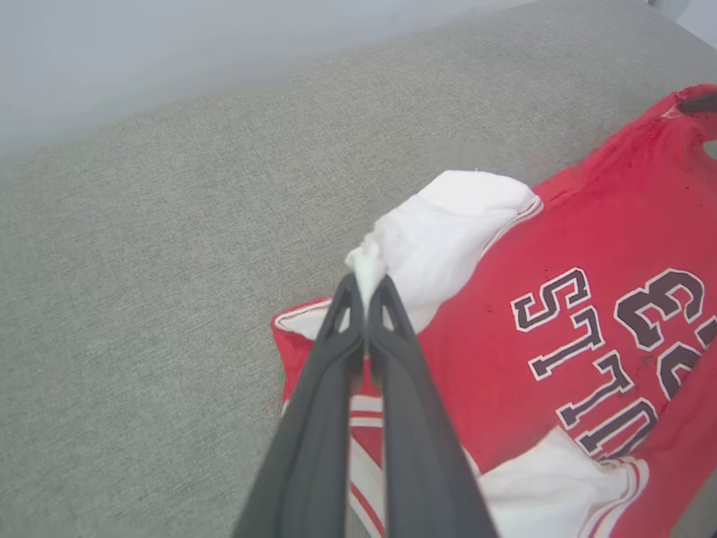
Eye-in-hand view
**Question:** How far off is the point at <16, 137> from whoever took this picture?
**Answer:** 46.5 cm

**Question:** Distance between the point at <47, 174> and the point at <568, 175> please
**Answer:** 43.1 cm

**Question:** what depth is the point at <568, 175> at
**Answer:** 29.4 cm

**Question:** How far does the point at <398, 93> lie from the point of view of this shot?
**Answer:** 34.8 cm

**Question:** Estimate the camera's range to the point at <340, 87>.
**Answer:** 35.4 cm

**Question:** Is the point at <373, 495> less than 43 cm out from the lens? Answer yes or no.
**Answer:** Yes

